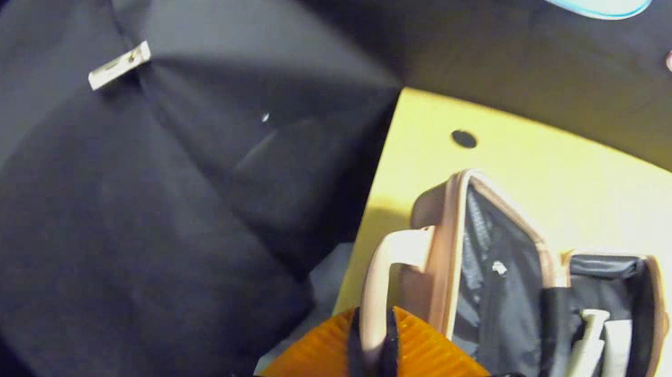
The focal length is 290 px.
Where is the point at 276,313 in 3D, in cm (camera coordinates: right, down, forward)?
(-18.0, 39.5, 73.9)

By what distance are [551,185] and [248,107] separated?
1.911 ft

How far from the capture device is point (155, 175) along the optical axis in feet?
1.246

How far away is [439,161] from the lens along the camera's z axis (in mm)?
482

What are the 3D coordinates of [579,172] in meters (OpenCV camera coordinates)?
(0.499, -0.036, 0.447)

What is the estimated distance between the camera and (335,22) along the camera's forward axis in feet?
1.373

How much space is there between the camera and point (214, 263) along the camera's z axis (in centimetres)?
50.0

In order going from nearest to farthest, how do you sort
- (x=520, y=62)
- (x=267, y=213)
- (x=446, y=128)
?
1. (x=520, y=62)
2. (x=446, y=128)
3. (x=267, y=213)

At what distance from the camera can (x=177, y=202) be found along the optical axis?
0.420 m

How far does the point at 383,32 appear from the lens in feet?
1.398

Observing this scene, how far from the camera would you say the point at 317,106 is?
1.893 feet

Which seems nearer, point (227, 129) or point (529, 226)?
point (529, 226)

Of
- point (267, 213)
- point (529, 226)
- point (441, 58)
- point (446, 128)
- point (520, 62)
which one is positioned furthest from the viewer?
point (267, 213)

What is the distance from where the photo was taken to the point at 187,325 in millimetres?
473

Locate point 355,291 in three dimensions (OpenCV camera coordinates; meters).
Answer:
(0.020, 0.147, 0.347)

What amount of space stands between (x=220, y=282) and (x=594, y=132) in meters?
0.888

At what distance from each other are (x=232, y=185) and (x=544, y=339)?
1.844ft

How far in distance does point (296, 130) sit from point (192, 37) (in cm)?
31.5

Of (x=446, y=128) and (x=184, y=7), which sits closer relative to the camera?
(x=184, y=7)

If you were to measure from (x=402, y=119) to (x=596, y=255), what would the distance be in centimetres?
44.9

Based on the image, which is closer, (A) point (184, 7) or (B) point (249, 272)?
(A) point (184, 7)

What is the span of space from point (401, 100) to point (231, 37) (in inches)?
14.61

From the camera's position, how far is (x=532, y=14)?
28.1 cm
